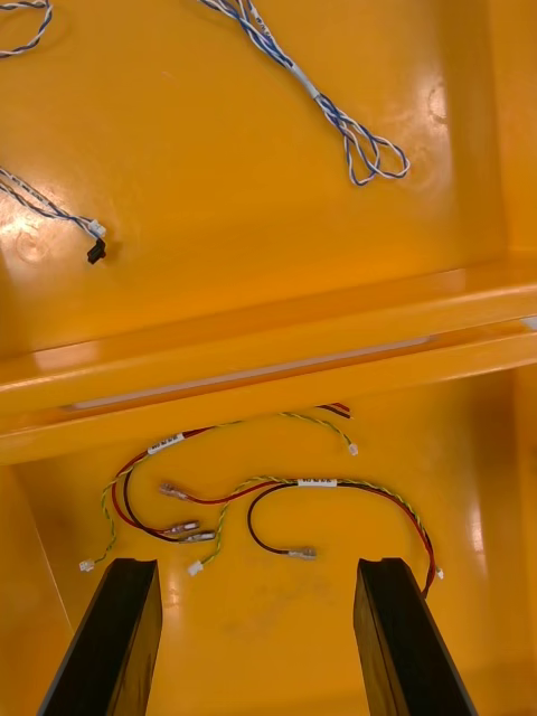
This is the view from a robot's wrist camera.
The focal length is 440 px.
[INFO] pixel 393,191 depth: 22.7 cm
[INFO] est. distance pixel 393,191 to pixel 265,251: 7.2 cm
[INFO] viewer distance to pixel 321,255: 23.5 cm
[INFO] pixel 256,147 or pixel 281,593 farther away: pixel 281,593
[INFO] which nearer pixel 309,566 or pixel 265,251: pixel 265,251
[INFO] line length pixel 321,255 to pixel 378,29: 11.0 cm
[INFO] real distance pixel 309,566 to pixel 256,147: 24.7 cm
